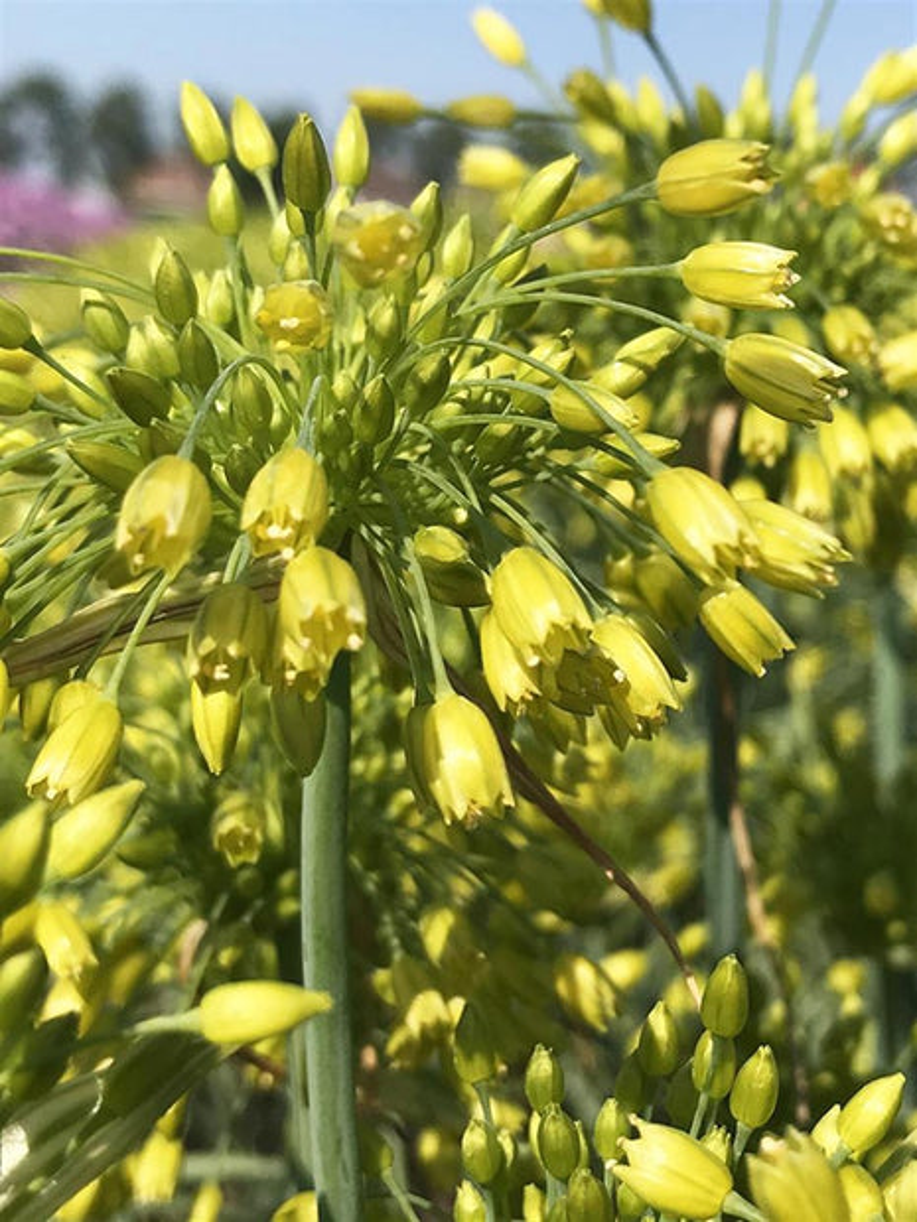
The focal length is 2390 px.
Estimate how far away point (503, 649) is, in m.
0.180
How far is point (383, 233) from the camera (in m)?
0.176
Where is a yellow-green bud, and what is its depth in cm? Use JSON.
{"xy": [257, 1010], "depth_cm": 16.3}
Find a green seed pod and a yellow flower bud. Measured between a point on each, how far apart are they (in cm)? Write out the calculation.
Green seed pod: pixel (306, 166), depth ~ 18.7 cm
Yellow flower bud: pixel (316, 617), depth ~ 16.8 cm
Gap across the image ~ 3.5 cm
Depth gap = 18.7 - 16.8 = 1.9 cm
Distance = sqrt(gap across the image**2 + depth gap**2) = sqrt(3.5**2 + 1.9**2) = 4.0 cm
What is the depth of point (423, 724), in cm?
18.0
